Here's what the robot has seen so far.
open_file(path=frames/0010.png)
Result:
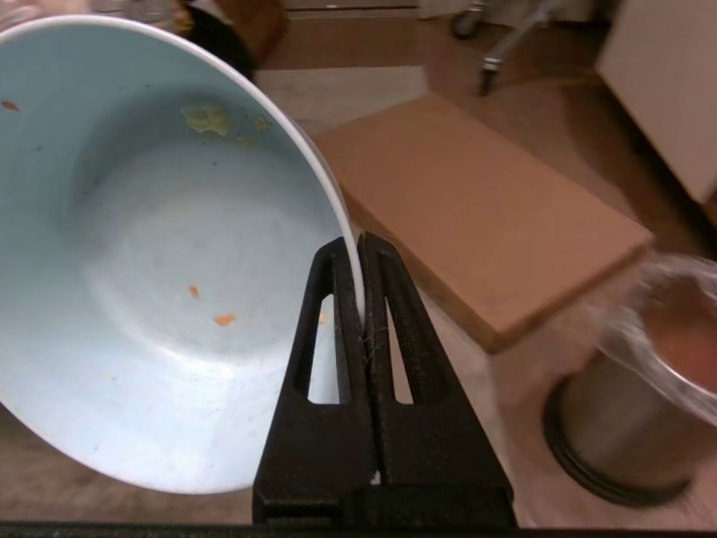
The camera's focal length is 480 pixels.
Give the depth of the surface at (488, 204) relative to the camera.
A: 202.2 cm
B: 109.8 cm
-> B
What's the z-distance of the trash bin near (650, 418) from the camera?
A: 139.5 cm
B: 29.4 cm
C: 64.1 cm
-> C
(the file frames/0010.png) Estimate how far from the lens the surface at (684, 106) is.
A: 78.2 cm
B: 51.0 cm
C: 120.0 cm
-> C
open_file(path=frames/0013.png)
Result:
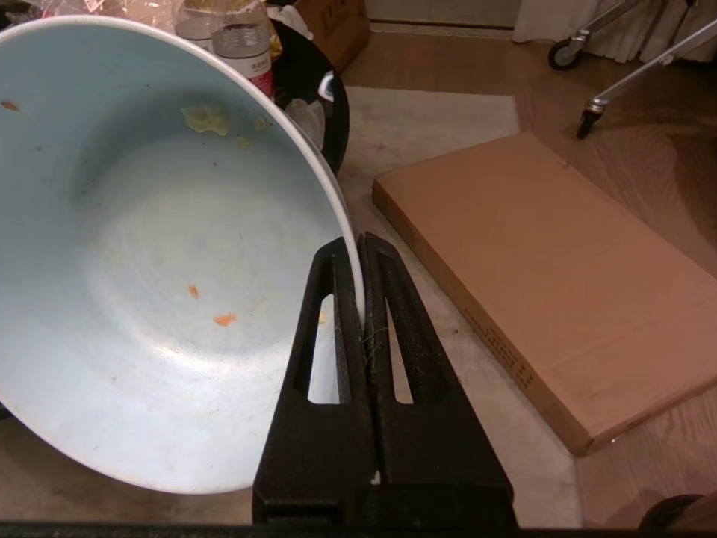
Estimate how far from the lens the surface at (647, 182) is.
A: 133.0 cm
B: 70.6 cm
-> A
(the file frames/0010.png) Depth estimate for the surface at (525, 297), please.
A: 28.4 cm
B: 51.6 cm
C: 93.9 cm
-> C
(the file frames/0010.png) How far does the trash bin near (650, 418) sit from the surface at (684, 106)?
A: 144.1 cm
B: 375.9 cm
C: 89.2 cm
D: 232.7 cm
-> C
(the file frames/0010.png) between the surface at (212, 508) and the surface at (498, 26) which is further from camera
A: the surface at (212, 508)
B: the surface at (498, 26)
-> B
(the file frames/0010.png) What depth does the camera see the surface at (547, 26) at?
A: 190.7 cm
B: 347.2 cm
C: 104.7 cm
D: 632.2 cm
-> A
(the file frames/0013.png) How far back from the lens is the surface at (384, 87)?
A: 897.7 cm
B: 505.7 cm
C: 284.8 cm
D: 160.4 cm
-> D
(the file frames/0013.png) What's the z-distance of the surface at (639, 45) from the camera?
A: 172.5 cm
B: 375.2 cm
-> A
